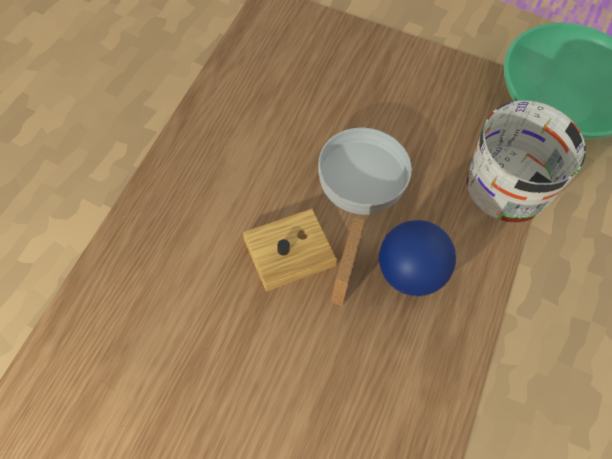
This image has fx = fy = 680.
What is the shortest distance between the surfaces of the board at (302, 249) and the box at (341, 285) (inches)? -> 0.2
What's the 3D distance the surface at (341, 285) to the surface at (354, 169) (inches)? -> 5.9
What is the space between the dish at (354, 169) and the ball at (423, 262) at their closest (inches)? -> 1.3
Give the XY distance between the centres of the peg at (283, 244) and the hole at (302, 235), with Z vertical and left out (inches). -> 0.9
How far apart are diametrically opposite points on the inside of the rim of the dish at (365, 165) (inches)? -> 3.4
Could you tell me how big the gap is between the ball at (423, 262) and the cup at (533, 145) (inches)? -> 2.6
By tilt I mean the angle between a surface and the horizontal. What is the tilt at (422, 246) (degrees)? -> 10
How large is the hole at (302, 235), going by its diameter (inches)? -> 0.4
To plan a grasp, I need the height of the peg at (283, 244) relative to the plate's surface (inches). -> 0.4
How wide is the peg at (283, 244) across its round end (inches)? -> 0.4
